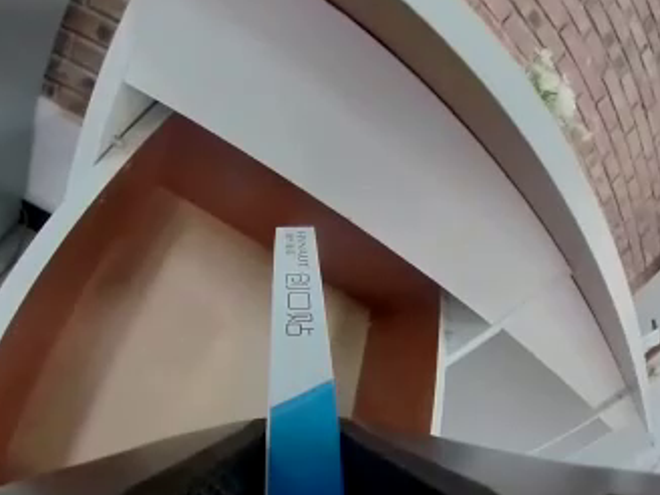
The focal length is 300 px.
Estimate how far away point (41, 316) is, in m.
0.137
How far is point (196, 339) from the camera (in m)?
0.232
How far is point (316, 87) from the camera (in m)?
0.115
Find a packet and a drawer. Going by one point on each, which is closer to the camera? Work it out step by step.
Packet: pixel (302, 363), depth ≈ 10.6 cm
Drawer: pixel (129, 343), depth ≈ 20.4 cm
Comparison: 10.6 < 20.4
Answer: packet
